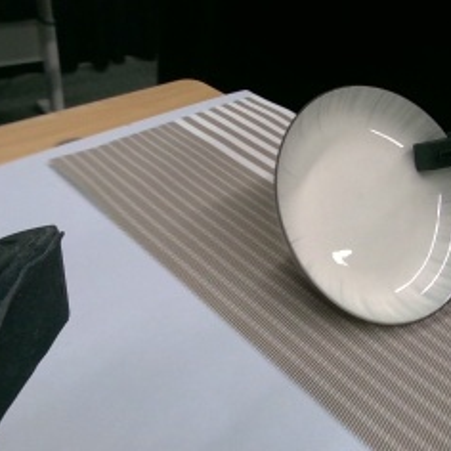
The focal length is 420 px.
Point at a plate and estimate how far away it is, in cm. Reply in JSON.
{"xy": [377, 216], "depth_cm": 33.1}
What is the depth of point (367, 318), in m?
0.284
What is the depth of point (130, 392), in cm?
23.4
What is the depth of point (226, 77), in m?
1.228
